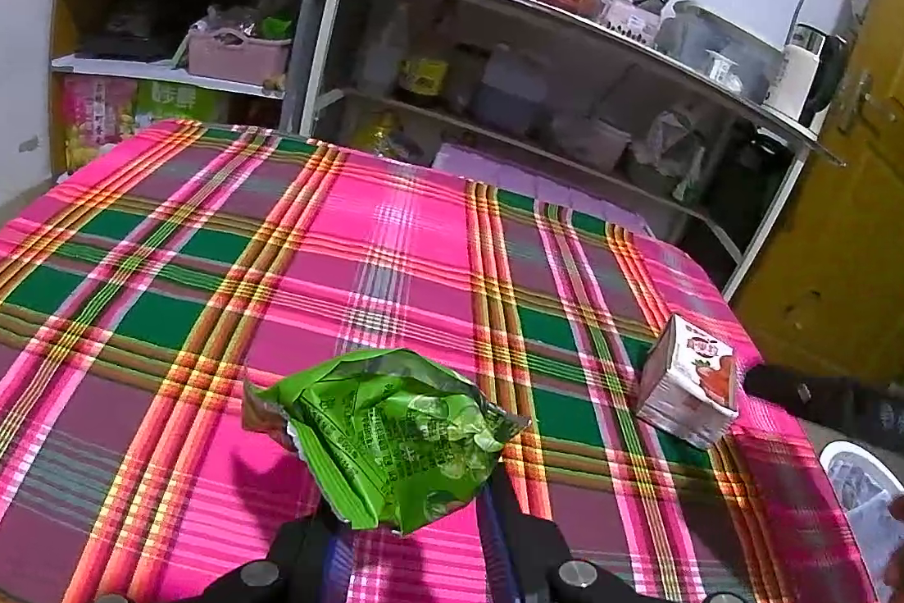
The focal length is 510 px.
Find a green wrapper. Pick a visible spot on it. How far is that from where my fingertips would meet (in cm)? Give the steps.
Where the fingertips would meet: pixel (420, 477), depth: about 13.1 cm
Green wrapper: pixel (397, 440), depth: about 10.3 cm
Forward = object depth - fingertip depth = 10.3 - 13.1 = -2.8 cm
Right of the fingertips: about -0.5 cm
Down from the fingertips: about -1.5 cm
Straight-line distance = sqrt(forward^2 + right^2 + down^2) = sqrt((-2.8)^2 + (-0.5)^2 + (-1.5)^2) = 3.2 cm
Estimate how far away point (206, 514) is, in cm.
16.0
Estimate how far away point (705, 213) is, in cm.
116.9
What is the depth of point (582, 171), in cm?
119.9
